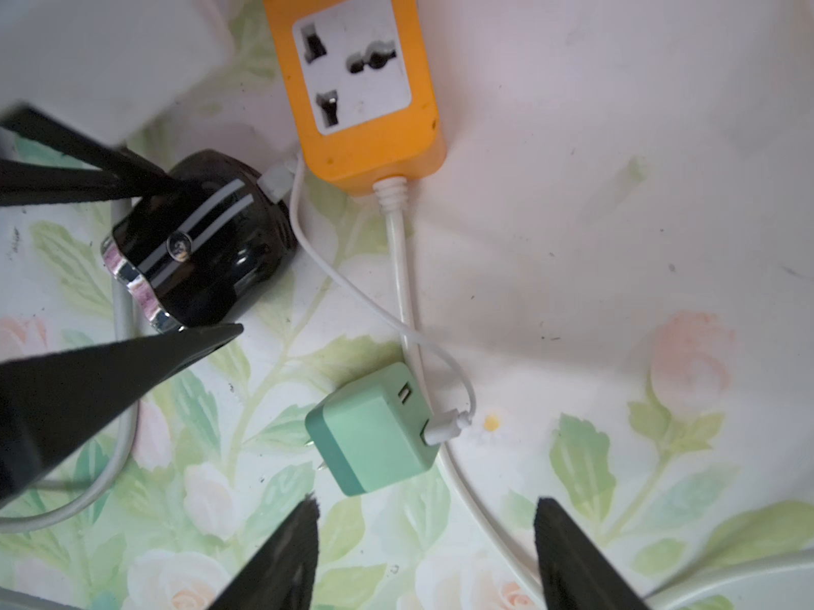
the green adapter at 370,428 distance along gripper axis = 1.6 inches.
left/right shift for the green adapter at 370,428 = 0.9 inches to the left.
